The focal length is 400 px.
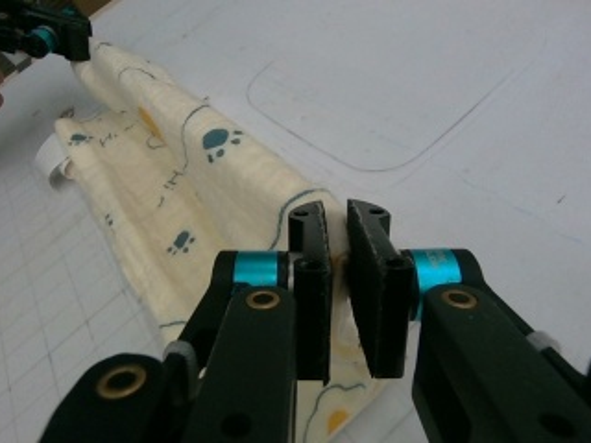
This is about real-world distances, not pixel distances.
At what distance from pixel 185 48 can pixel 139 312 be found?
241 millimetres

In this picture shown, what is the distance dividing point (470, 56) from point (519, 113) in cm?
5.2

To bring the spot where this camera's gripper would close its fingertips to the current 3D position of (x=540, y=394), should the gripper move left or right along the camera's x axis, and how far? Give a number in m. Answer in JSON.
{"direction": "right", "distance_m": 0.022}

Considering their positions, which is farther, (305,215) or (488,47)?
(488,47)

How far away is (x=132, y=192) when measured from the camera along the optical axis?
24.5 centimetres

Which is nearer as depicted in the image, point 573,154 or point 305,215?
point 305,215

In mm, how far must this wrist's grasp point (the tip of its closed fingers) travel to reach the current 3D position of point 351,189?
86

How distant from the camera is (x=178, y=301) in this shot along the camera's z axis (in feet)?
0.603

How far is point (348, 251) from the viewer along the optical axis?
0.100 meters

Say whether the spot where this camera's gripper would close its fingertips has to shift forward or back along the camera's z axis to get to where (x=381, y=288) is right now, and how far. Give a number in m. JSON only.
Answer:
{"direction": "back", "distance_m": 0.037}

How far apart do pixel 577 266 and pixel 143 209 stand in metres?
0.210

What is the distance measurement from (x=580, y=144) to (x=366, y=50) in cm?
13.6

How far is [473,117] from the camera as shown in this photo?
0.192 metres

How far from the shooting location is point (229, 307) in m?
0.067

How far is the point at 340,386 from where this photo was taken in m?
0.124

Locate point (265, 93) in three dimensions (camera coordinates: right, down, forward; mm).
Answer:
(-20, -84, 263)

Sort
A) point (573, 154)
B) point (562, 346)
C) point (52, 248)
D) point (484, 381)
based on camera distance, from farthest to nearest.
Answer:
1. point (52, 248)
2. point (573, 154)
3. point (562, 346)
4. point (484, 381)

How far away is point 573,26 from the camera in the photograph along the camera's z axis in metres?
0.203

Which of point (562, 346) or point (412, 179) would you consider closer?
point (562, 346)

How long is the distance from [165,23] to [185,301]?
0.319 metres

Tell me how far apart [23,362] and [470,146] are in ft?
0.807

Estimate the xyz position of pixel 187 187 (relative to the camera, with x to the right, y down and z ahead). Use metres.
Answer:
(-0.062, -0.020, 0.231)

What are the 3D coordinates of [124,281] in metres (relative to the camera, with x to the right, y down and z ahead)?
(-0.090, 0.032, 0.212)

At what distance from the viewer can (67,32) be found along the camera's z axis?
259mm

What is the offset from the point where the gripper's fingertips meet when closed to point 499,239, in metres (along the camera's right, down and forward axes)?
(0.071, 0.000, 0.042)

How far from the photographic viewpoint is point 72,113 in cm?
34.8

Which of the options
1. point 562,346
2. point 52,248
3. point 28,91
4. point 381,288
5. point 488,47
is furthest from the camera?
point 28,91
